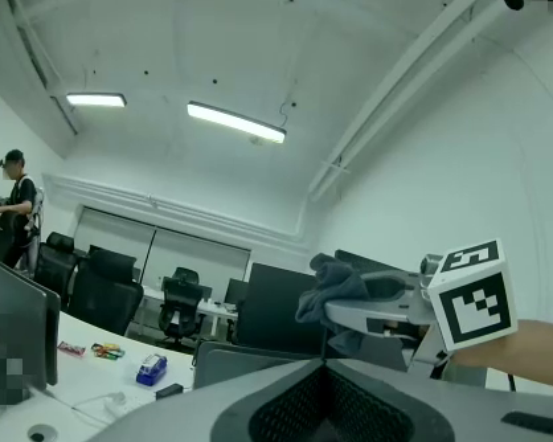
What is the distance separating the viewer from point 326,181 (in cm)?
296.6

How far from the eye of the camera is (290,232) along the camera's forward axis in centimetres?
347.7

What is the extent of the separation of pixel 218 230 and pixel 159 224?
119.0cm

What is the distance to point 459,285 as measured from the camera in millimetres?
102

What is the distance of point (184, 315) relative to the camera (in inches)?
93.18

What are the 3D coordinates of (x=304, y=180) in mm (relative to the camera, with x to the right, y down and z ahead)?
(512, -760, 3745)

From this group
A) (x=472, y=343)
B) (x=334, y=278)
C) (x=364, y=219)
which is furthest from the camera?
(x=364, y=219)

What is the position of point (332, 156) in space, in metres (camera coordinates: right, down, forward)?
(0.665, -0.812, 2.412)

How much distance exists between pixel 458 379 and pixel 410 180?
1587 millimetres

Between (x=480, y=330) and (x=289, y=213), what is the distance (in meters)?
3.509

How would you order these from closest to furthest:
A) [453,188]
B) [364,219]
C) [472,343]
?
[472,343], [453,188], [364,219]

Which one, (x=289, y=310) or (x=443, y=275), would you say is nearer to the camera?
(x=443, y=275)

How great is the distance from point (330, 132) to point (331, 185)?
89.7cm

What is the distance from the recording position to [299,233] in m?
3.163

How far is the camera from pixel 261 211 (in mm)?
3558

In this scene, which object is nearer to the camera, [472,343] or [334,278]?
[472,343]

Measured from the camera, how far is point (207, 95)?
107.31 inches

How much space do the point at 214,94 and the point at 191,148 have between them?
1.304 meters

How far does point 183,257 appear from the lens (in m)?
3.588

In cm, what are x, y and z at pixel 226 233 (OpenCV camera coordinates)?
(-88.8, 21.1, 363.6)

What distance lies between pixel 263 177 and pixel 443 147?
2942mm

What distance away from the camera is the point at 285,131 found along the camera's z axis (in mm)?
2331

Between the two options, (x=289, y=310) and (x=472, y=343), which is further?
(x=289, y=310)
